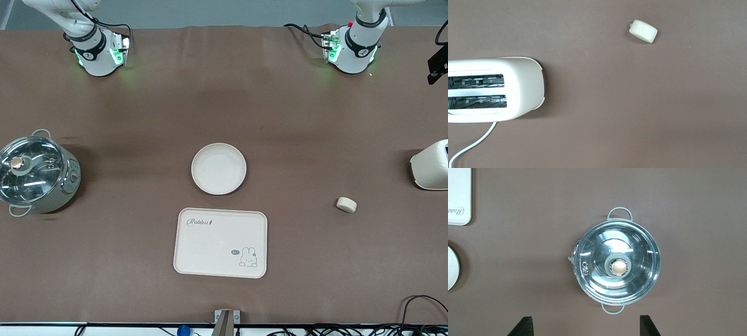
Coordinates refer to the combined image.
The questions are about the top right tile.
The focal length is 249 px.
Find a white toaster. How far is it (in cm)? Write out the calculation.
Pixel: (481, 89)
Edge pixels: (478, 59), (483, 122)
Span in pixels = √((483 - 478)² + (122 - 59)²) = 63 px
Actual span ≈ 13.0 cm
Depth = focal length × actual span / span in pixels = 249 × 13.0 / 63 = 51.4 cm
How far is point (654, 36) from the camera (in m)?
0.59
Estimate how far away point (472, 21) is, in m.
0.63
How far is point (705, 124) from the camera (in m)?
0.65
